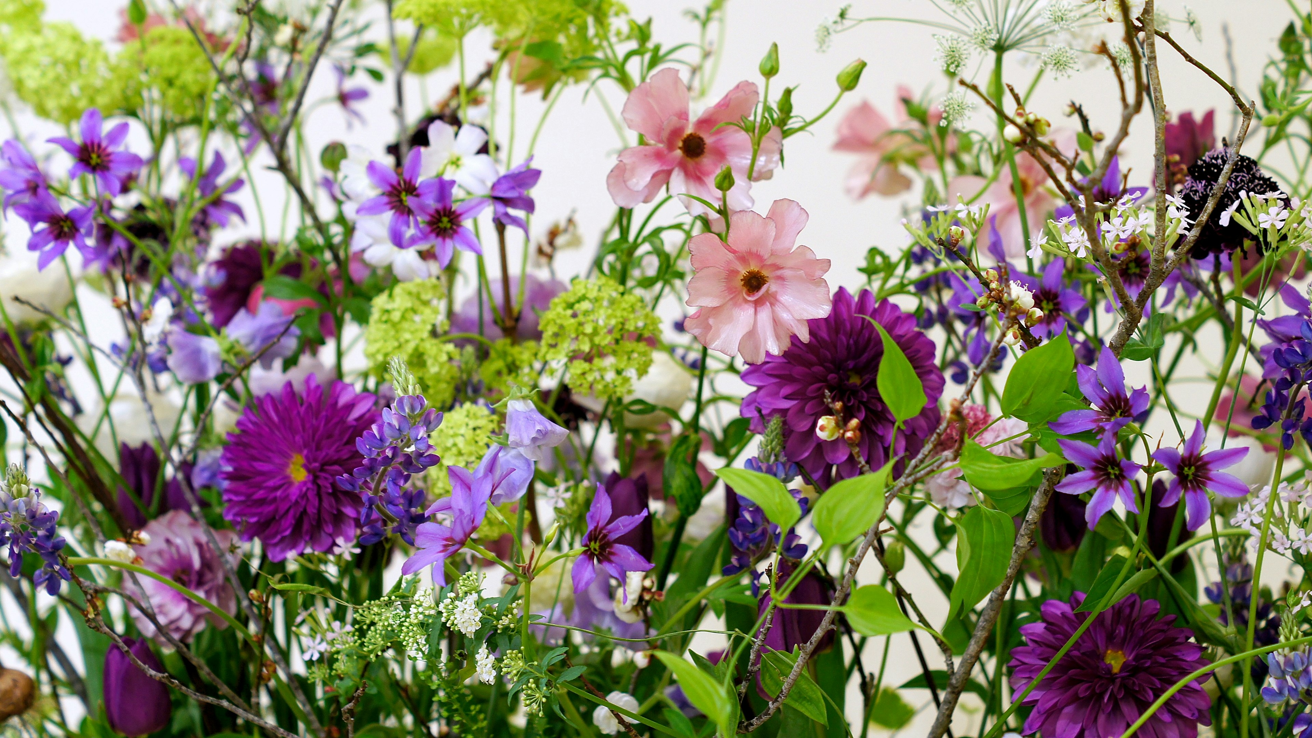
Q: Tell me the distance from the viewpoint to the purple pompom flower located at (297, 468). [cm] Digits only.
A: 48.1
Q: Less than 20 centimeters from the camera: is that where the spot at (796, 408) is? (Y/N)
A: N
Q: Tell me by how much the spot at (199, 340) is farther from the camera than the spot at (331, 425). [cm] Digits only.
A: 11.0
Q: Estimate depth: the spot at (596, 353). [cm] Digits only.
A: 49.5
